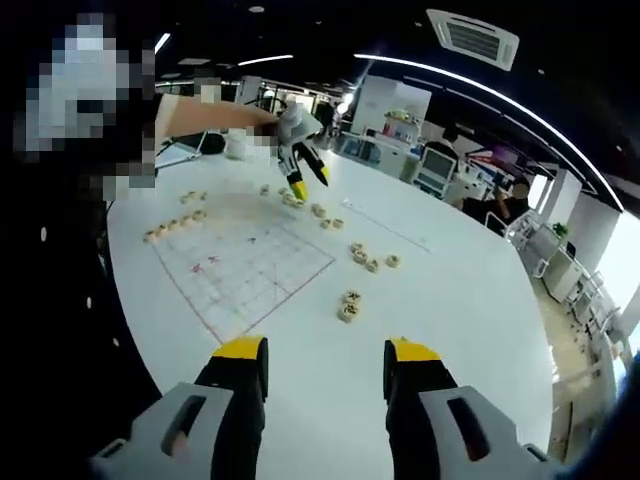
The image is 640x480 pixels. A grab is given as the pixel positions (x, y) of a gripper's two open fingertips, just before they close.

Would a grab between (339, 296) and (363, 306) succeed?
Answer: Yes

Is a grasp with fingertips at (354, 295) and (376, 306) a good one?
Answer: No

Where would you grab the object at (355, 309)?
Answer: [[335, 301], [364, 313]]

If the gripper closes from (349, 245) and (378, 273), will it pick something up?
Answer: Yes

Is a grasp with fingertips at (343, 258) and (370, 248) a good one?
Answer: Yes

